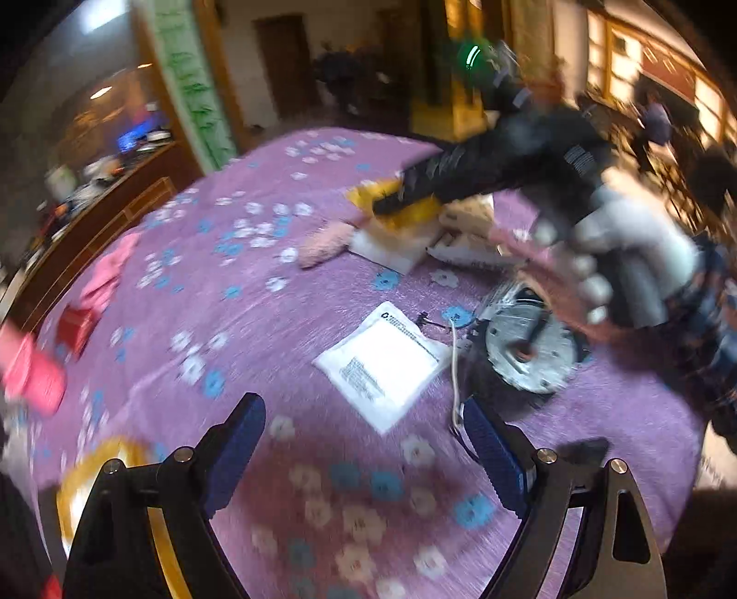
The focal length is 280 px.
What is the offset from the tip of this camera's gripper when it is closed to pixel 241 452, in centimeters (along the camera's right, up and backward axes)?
(-4.2, -1.2, 4.6)

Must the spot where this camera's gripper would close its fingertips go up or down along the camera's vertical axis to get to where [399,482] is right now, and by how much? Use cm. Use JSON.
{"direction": "down", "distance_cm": 6.5}

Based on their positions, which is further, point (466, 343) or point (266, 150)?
point (266, 150)

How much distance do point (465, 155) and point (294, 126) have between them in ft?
13.738

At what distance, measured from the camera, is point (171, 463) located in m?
0.061

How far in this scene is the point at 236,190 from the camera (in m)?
0.430

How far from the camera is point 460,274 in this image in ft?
0.793

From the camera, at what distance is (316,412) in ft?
0.610

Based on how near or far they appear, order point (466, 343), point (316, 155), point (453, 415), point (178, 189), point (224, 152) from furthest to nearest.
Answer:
point (224, 152)
point (178, 189)
point (316, 155)
point (466, 343)
point (453, 415)

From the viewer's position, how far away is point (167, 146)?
28.57 inches

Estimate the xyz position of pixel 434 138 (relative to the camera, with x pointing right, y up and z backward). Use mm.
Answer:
(548, 1405, -1844)

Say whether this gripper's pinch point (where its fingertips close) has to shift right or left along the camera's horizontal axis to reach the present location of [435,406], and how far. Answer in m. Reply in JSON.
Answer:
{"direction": "right", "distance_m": 0.047}

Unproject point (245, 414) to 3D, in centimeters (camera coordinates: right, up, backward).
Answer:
(-4.3, -3.5, -9.3)

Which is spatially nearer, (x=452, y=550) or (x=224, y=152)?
(x=452, y=550)

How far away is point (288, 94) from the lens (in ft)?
10.729

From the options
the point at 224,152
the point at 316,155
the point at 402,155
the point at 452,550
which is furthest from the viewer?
the point at 224,152

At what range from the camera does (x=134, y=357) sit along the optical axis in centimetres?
23.9

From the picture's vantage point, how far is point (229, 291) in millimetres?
273

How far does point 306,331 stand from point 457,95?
6.962 feet

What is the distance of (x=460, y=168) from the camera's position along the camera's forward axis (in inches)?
4.99

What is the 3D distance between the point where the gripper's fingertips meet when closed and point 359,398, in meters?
0.059

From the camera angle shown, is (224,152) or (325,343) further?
(224,152)

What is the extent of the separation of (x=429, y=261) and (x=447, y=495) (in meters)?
0.197

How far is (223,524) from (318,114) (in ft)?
15.215

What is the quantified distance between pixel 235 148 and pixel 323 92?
3271 millimetres

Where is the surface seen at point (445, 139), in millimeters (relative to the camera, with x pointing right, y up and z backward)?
(622, 1363, -1784)

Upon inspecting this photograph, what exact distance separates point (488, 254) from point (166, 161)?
3.755 feet
